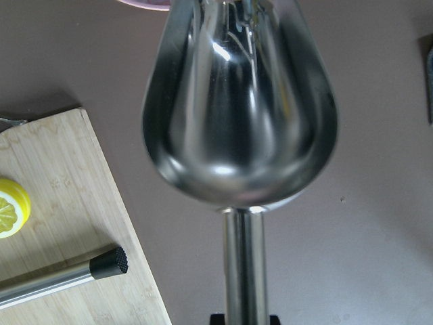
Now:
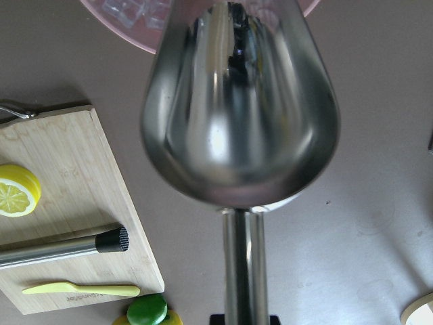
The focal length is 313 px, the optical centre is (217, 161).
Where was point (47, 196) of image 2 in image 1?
[37, 214]
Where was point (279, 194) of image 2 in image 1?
on the gripper
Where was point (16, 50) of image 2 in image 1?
[12, 59]
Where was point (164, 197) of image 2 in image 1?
[164, 209]
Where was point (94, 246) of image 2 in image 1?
[88, 271]
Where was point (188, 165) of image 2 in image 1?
moved
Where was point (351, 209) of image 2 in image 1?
[370, 205]
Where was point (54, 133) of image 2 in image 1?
[45, 137]
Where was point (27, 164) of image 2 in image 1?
[17, 176]
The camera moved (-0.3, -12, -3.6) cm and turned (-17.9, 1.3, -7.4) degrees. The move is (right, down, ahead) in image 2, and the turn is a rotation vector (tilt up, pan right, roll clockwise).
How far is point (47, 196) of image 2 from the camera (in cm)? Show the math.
In image 1: (37, 214)
Lens distortion: small
Without the rotation = (37, 214) rotated by (17.9, -1.3, 7.4) degrees = (27, 91)
Parallax in y = 91 - 196 = -105 px
Pixels from centre = 91 - 161 = -70 px
Depth = (focal length * move down - pixels from centre * move ahead) / parallax = (313 * (-12) - (-70) * (-3.6)) / (-105) = (-3756 - 252) / (-105) = -4008 / (-105) = 38.2 cm
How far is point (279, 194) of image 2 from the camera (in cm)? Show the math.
In image 1: it moves with the camera, so can't triangulate
Depth ~ 12.1 cm
